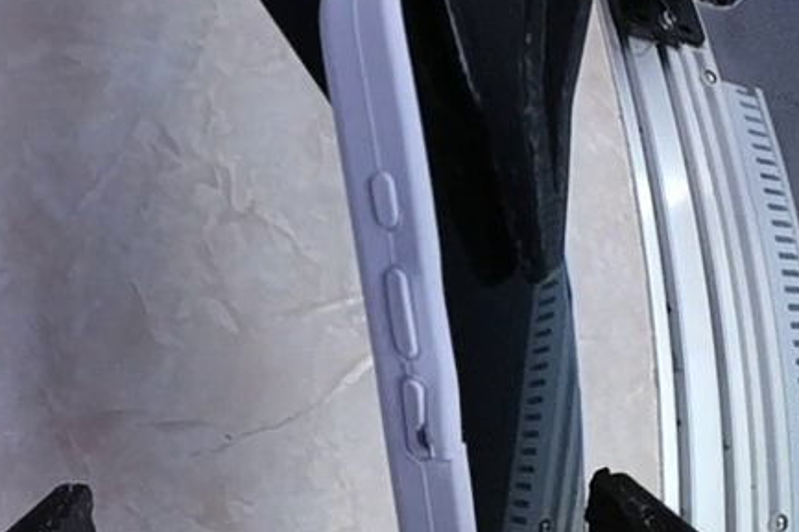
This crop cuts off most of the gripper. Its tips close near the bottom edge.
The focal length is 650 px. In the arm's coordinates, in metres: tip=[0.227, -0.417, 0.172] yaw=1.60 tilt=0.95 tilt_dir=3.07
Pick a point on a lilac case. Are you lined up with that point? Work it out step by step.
Lilac case: pixel (392, 289)
Going straight down, the gripper lands at: (290, 517)
Offset right in the picture ≈ 0.003 m
Offset up in the picture ≈ 0.027 m
Picture right, in the arm's axes = (cos(yaw), sin(yaw)) = (cos(1.60), sin(1.60)) = (-0.029, 1.000)
Picture up, in the arm's axes = (-sin(yaw), cos(yaw)) = (-1.000, -0.029)
Move = offset right · picture right + offset up · picture up = 0.003 · (-0.029, 1.000) + 0.027 · (-1.000, -0.029) = (-0.027, 0.002) m
New position = tip + move = (0.227, -0.417) + (-0.027, 0.002) = (0.200, -0.415) m
Distance to move = √((-0.027)² + 0.002²) = 0.027 m
Lined up (within 0.02 m)? 0.027 ≥ 0.02, so no
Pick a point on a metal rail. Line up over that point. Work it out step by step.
Metal rail: pixel (720, 309)
Going straight down, the gripper lands at: (290, 517)
Offset right in the picture ≈ 0.229 m
Offset up in the picture ≈ 0.085 m
Picture right, in the arm's axes = (cos(yaw), sin(yaw)) = (cos(1.60), sin(1.60)) = (-0.029, 1.000)
Picture up, in the arm's axes = (-sin(yaw), cos(yaw)) = (-1.000, -0.029)
Move = offset right · picture right + offset up · picture up = 0.229 · (-0.029, 1.000) + 0.085 · (-1.000, -0.029) = (-0.092, 0.227) m
New position = tip + move = (0.227, -0.417) + (-0.092, 0.227) = (0.135, -0.190) m
Distance to move = √((-0.092)² + 0.227²) = 0.245 m
Lined up before moving (within 0.02 m)? 0.245 ≥ 0.02, so no
